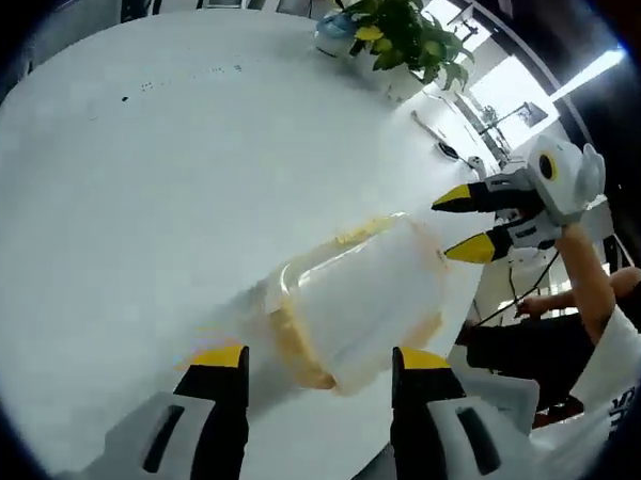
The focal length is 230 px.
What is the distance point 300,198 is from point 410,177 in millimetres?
251

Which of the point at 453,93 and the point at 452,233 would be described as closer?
the point at 452,233

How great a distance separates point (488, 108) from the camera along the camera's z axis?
2.210m

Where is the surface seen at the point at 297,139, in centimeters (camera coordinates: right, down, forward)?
(-3.2, -14.1, 29.3)

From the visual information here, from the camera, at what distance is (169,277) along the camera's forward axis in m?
0.163

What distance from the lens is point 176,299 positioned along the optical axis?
6.28 inches

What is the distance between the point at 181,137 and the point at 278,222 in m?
0.163

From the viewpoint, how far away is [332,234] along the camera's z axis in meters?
0.260

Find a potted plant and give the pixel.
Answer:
(396, 28)

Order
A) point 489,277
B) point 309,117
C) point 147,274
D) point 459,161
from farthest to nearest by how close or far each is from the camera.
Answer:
point 489,277 → point 459,161 → point 309,117 → point 147,274

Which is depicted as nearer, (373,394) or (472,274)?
(373,394)

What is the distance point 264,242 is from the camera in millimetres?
217

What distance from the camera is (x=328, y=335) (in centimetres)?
21.1

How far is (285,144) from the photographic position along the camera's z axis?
279 millimetres

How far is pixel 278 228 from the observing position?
0.754 ft

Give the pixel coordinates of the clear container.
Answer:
[359, 300]

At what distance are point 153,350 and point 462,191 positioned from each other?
335mm

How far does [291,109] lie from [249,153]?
129 mm

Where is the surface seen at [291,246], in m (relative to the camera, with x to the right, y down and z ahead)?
(-0.030, 0.007, 0.229)

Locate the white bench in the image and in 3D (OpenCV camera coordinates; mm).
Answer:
(145, 193), at (-175, -47, 173)
